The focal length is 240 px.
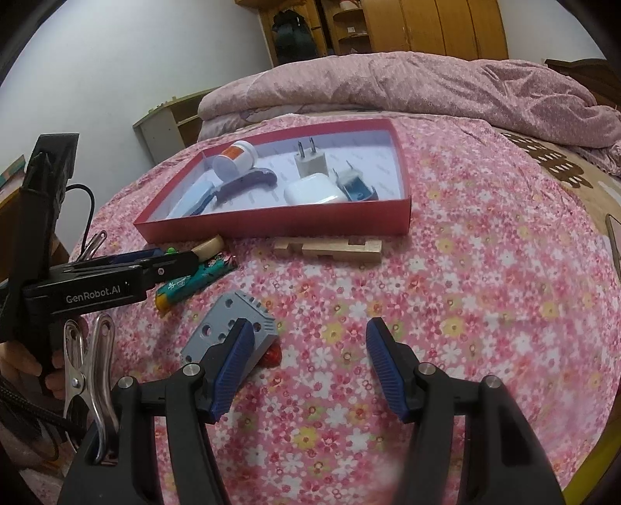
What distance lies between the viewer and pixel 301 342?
5.17 inches

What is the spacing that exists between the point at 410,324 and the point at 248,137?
306mm

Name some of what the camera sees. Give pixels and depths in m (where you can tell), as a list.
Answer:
- red tray (272, 227): 0.176 m
- grey block (229, 330)

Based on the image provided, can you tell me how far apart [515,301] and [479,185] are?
11.1 cm

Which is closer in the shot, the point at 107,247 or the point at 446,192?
the point at 446,192

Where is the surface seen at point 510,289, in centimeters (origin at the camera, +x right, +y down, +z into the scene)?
(12.5, 1.8, 11.0)

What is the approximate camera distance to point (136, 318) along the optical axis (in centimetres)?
17.0

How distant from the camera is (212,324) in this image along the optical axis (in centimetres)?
13.4

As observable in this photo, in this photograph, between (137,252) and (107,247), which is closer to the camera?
(137,252)

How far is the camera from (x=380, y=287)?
141mm

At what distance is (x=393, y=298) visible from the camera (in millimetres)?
135

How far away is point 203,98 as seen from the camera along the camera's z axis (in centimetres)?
77.1

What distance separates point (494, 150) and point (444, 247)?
26.3 centimetres

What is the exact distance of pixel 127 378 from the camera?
0.197 ft

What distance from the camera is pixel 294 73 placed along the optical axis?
620 mm

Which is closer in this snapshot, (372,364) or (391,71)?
(372,364)

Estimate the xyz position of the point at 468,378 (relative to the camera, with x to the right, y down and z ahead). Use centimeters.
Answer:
(8.1, 6.0, 9.2)

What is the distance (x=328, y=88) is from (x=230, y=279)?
2.229 ft
